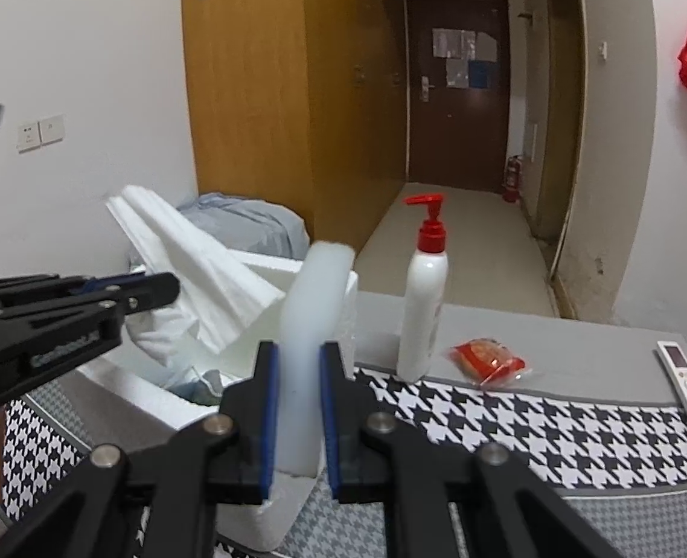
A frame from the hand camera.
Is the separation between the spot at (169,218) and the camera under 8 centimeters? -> No.
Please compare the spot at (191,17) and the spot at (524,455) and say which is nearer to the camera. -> The spot at (524,455).
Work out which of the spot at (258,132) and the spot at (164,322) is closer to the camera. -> The spot at (164,322).
